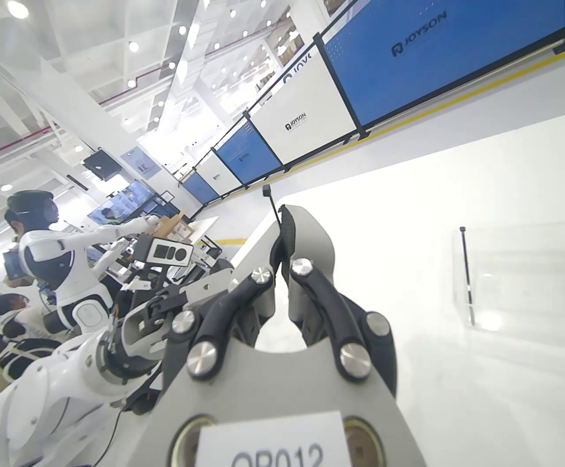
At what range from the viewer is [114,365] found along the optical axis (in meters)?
0.201

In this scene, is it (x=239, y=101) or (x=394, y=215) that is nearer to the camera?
(x=394, y=215)

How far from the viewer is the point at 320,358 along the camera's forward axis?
59 mm

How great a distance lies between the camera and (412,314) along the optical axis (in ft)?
0.763

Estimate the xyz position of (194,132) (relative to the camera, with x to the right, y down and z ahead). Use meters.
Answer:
(-2.666, -2.298, 5.167)

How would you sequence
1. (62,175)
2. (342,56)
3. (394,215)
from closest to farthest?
(394,215), (342,56), (62,175)

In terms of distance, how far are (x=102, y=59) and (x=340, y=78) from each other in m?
3.995

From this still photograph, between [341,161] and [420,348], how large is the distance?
2281 mm

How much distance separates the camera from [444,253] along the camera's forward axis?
0.851ft

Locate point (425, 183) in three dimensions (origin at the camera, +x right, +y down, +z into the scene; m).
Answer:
(0.247, -0.069, 0.371)

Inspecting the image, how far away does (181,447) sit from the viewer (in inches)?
1.72

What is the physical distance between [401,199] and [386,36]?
210.1 centimetres

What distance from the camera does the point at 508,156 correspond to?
0.988 ft

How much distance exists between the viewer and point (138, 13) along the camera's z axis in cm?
295.4

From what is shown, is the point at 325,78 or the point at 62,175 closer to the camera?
the point at 325,78

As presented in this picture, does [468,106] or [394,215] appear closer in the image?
[394,215]

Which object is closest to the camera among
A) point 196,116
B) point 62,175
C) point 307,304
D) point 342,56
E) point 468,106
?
point 307,304

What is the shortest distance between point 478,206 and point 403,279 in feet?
0.486

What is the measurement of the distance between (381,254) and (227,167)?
409.8 centimetres

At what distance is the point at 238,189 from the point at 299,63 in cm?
277.0

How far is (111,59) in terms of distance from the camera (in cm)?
332.0

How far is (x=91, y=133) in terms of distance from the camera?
9.640 feet

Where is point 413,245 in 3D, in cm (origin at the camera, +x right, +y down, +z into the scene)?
(18.0, 3.9, 29.6)
